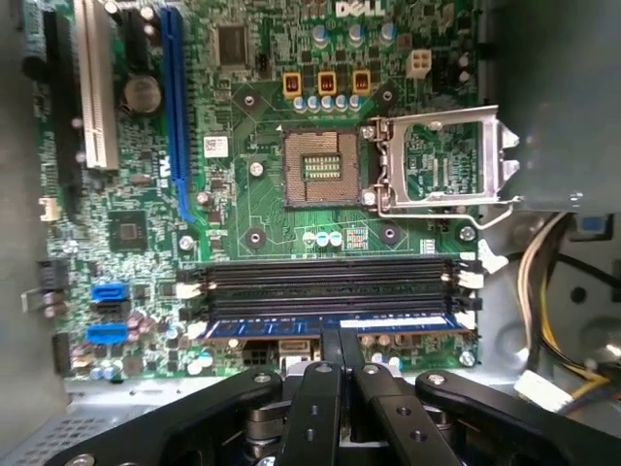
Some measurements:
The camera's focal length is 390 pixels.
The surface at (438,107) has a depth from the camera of 8.2 inches.
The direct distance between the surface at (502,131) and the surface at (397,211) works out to 2.5 inches.
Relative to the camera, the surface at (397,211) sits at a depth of 8.3 inches.
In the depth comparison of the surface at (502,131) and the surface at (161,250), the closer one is the surface at (502,131).
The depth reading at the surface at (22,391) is 7.8 inches.
